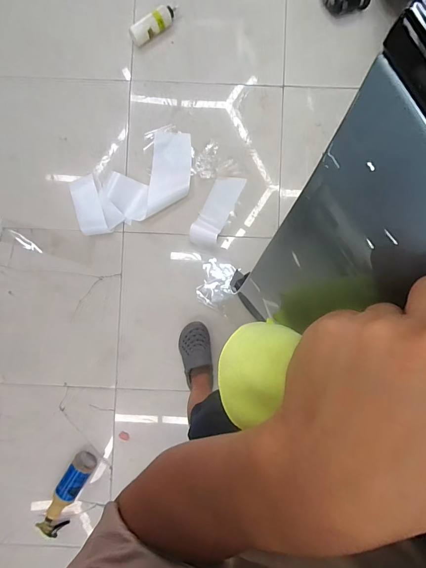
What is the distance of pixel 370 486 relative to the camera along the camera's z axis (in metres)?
0.129

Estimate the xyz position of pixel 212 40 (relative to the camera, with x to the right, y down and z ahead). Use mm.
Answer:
(-1, -902, 1236)

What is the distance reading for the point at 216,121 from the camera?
1193mm

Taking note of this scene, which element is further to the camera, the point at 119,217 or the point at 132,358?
the point at 132,358

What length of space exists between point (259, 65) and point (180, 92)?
1.029ft

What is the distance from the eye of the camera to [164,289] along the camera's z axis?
131.7cm

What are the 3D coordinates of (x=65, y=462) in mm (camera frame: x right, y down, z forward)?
(-588, 713, 1333)

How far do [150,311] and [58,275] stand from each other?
35.5 cm

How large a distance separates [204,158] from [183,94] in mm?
261

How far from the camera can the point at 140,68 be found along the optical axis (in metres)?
1.170

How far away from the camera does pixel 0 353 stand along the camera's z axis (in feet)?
4.014

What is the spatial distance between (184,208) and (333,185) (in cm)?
106.8

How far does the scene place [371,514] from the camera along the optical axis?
0.130m

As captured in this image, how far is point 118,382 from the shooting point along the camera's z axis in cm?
125.8

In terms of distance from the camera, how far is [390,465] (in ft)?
0.416

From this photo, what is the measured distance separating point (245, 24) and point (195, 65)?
234mm

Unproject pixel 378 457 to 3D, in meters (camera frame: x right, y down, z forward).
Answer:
(0.064, 0.067, 0.128)

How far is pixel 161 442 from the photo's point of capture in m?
1.330

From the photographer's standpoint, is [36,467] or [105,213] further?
[36,467]

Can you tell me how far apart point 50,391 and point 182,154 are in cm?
102.7
